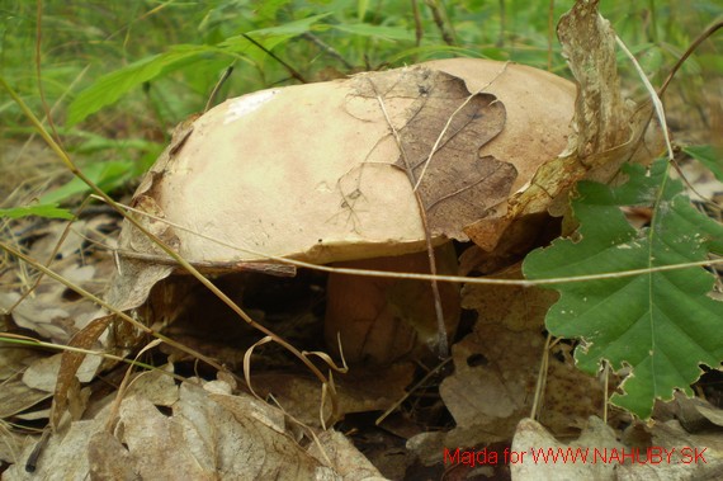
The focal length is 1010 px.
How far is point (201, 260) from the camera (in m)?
0.292
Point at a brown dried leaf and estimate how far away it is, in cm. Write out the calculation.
Pixel: (511, 369)
Edges: (496, 276), (511, 434)
Size in the image = sqrt((511 - 496)^2 + (434 - 276)^2) = 159 px
Physical size: about 5.0 cm
Distance = focal length * physical size / size in the image = 1010 * 5.0 / 159 = 31.8 cm
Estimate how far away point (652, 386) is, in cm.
27.1
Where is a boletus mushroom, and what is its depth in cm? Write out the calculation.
Pixel: (359, 184)
Edges: (123, 237), (565, 135)
Size in the image = sqrt((565 - 123)^2 + (237 - 135)^2) = 454 px
Physical size: about 13.2 cm
Distance = focal length * physical size / size in the image = 1010 * 13.2 / 454 = 29.4 cm
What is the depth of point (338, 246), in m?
0.277
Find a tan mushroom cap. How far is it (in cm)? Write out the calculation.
Pixel: (331, 169)
Edges: (160, 211), (571, 108)
Size in the image = sqrt((571 - 160)^2 + (211 - 108)^2) = 424 px
Physical size: about 12.3 cm
Distance = focal length * physical size / size in the image = 1010 * 12.3 / 424 = 29.3 cm
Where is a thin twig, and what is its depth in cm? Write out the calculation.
Pixel: (426, 231)
Edges: (371, 79), (447, 355)
Size in the image = sqrt((447 - 371)^2 + (355 - 79)^2) = 286 px
Physical size: about 8.3 cm
Distance = focal length * physical size / size in the image = 1010 * 8.3 / 286 = 29.3 cm
